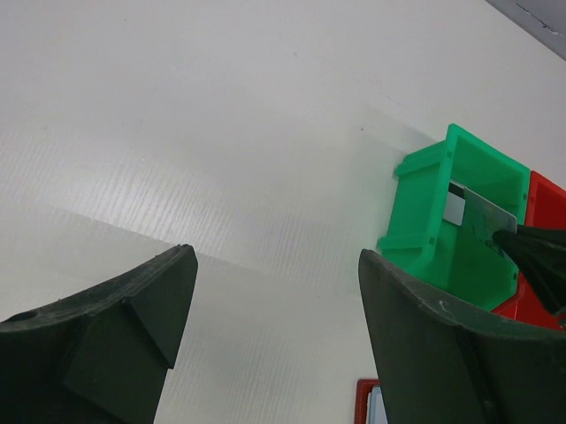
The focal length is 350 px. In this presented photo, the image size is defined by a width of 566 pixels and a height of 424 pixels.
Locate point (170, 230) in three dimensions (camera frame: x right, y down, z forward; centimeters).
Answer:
(-10.3, 1.3, 30.5)

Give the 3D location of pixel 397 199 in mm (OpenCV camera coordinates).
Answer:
(126, -19, 393)

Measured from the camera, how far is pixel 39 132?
279mm

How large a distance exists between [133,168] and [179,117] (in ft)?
0.21

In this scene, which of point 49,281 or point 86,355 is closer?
point 86,355

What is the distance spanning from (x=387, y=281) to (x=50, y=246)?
274mm

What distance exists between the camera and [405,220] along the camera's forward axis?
0.37 m

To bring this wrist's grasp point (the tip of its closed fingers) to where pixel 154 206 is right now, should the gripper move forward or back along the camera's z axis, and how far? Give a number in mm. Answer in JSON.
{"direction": "forward", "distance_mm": 154}

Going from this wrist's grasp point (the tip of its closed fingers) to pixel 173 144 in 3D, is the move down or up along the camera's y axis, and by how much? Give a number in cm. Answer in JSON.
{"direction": "up", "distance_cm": 8.1}

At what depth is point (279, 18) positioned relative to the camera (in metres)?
0.38

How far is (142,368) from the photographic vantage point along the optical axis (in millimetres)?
96

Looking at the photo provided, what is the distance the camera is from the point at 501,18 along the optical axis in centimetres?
53.0

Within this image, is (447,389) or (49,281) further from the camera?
(49,281)

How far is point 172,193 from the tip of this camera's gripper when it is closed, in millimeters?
192

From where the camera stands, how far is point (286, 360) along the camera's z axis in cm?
32.8

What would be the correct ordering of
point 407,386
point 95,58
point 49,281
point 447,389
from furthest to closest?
point 95,58 > point 49,281 > point 407,386 > point 447,389

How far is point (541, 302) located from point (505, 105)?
33.7cm

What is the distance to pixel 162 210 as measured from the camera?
30.5 cm

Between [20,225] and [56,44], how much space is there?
0.16m

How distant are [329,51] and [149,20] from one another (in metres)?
0.19

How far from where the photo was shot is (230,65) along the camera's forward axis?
0.35m

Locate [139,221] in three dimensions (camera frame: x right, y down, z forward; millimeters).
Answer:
(-127, 5, 297)

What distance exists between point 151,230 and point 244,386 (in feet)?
0.53

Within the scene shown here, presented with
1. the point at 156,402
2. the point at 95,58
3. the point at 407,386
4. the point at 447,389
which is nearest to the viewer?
the point at 447,389

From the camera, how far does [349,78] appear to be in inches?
15.79

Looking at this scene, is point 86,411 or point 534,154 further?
point 534,154

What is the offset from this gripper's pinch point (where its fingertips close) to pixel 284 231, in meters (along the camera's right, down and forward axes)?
(0.002, 0.000, 0.195)
